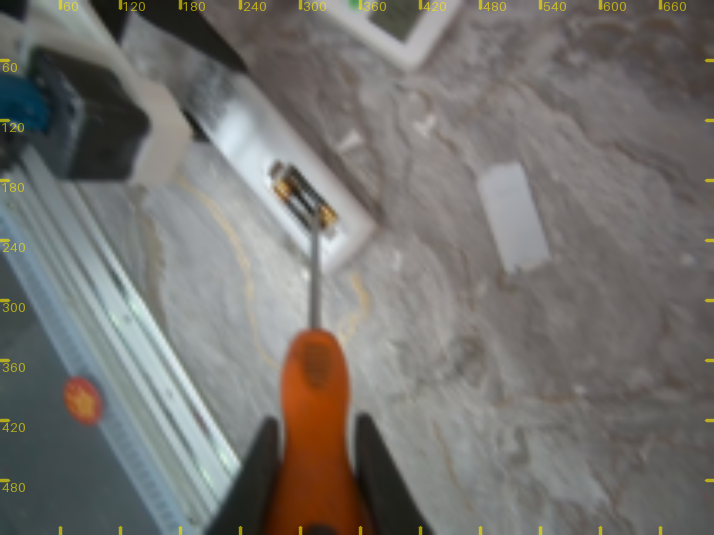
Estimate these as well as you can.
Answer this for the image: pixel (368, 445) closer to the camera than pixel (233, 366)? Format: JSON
{"result": true}

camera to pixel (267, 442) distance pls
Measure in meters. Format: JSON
{"result_m": 0.077}

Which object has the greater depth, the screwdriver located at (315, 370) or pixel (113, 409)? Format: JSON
{"result": "pixel (113, 409)"}

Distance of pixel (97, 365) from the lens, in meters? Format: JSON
{"result_m": 0.267}

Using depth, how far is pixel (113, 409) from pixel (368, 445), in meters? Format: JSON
{"result_m": 0.327}

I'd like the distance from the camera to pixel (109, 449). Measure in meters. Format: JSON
{"result_m": 0.278}

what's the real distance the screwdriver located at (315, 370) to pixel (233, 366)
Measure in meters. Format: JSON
{"result_m": 0.188}

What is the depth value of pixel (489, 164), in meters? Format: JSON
{"result_m": 0.196}

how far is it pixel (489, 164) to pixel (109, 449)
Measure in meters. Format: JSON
{"result_m": 0.420}

